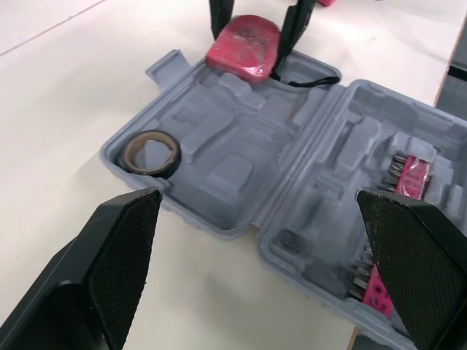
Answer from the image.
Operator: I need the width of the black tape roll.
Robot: 4.3 cm
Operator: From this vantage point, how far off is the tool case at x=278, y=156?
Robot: 22.1 cm
